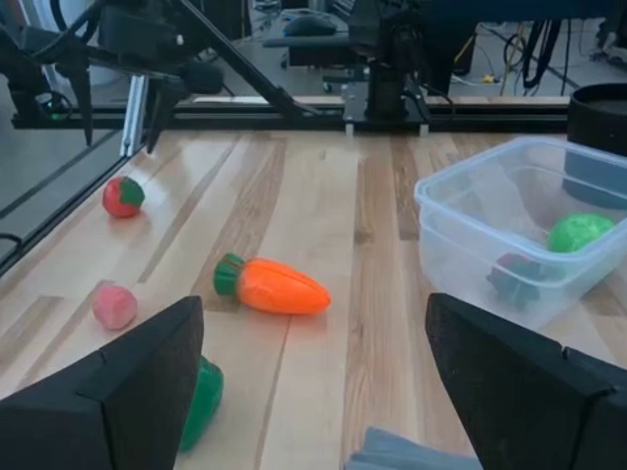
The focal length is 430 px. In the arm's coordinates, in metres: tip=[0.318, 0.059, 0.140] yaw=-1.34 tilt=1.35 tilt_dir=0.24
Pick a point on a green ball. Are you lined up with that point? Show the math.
Green ball: at (580, 227)
Where the gripper would land, going straight down: below the picture
Offset right in the picture ≈ 0.223 m
Offset up in the picture ≈ 0.197 m
Picture right, in the arm's axes = (cos(yaw), sin(yaw)) = (cos(-1.34), sin(-1.34)) = (0.229, -0.973)
Picture up, in the arm's axes = (-sin(yaw), cos(yaw)) = (0.973, 0.229)
Move = offset right × picture right + offset up × picture up = 0.223 × (0.229, -0.973) + 0.197 × (0.973, 0.229) = (0.243, -0.172) m
New position = tip + move = (0.318, 0.059) + (0.243, -0.172) = (0.561, -0.113) m
Length of the move = √(0.243² + (-0.172)²) = 0.298 m
Lined up (within 0.02 m)? 0.298 ≥ 0.02, so no
